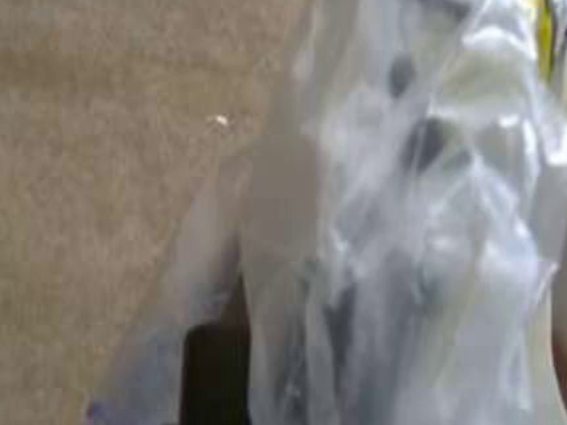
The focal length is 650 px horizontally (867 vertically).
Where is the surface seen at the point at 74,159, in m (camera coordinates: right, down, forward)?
(-0.183, -0.035, 0.556)

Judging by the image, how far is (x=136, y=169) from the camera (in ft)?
1.907

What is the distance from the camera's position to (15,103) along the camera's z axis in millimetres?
555

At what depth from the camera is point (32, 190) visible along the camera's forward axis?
0.519 meters

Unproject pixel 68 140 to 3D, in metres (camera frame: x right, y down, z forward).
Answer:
(-0.190, -0.048, 0.563)

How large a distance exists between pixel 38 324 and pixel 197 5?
36.7 centimetres

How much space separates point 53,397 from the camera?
44.2 cm

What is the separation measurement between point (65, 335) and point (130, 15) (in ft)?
0.999

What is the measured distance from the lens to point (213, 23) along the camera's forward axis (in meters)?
0.733

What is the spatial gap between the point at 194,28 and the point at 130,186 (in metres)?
0.200

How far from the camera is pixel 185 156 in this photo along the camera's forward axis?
615 millimetres

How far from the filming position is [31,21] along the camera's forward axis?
61.1cm

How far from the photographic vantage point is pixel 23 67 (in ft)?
1.902

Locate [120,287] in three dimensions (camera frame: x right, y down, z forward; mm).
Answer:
(-132, 45, 514)

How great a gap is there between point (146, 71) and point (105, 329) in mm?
235

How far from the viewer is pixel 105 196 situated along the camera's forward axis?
55.0cm
